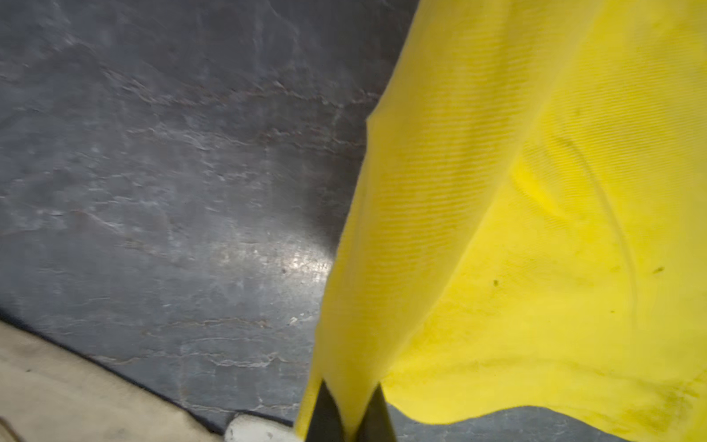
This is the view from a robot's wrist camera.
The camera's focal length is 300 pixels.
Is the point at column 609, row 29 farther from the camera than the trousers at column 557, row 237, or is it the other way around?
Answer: The trousers at column 557, row 237
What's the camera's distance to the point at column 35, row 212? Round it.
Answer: 6 inches
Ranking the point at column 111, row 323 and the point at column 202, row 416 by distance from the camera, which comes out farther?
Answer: The point at column 202, row 416
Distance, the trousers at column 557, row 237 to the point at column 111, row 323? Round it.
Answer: 10 inches
